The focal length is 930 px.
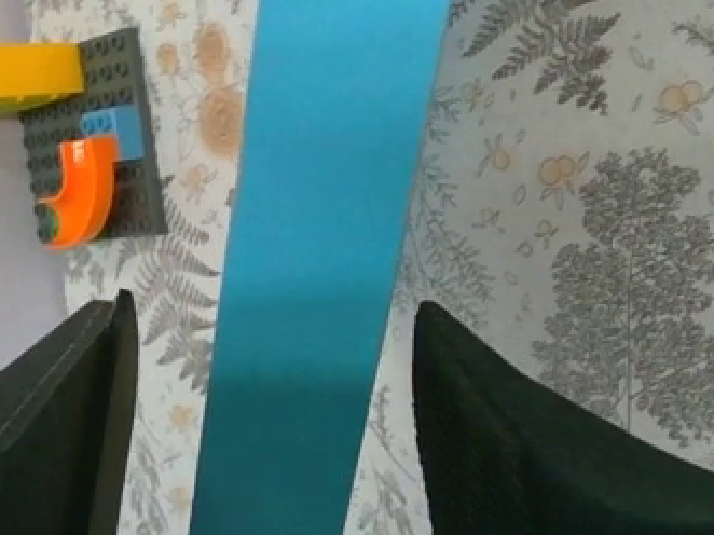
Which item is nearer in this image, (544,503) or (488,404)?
(544,503)

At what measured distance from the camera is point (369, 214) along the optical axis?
0.381 ft

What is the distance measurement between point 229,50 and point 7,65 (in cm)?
14.0

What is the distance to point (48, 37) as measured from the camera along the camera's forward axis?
1.982 feet

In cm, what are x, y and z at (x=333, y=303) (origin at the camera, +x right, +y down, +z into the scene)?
(-0.3, 0.4, 12.1)

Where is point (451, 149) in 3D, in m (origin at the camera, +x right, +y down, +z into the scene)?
(0.043, -0.055, 0.433)

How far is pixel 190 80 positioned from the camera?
528mm

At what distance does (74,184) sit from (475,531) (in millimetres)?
483

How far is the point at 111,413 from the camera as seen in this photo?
0.124 metres

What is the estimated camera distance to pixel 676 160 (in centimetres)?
37.2

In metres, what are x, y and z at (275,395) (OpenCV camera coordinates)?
(-0.011, 0.017, 0.127)

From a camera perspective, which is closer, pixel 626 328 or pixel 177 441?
pixel 626 328

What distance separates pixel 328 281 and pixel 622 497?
0.055m

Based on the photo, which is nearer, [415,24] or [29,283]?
[415,24]

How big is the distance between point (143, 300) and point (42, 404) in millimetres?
506

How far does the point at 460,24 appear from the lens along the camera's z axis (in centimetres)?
41.7

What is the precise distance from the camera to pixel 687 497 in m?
0.074

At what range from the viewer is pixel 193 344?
57.1 centimetres

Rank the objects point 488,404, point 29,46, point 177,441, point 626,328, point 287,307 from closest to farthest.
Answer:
point 488,404 < point 287,307 < point 626,328 < point 29,46 < point 177,441

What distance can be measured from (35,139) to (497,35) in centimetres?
34.8

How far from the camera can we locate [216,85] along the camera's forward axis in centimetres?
51.6

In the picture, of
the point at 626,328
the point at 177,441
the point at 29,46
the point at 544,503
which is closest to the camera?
the point at 544,503

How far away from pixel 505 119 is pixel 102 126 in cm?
25.3
